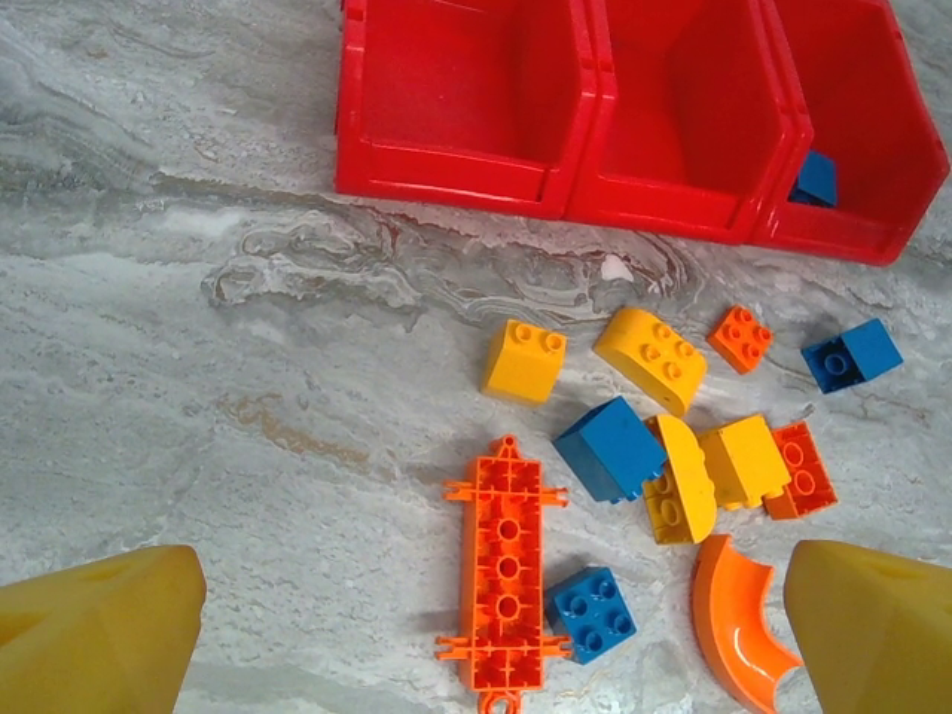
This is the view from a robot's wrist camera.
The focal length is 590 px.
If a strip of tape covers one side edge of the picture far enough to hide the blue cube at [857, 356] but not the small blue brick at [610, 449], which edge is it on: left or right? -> Right
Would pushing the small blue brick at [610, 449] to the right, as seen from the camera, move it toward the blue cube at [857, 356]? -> Yes
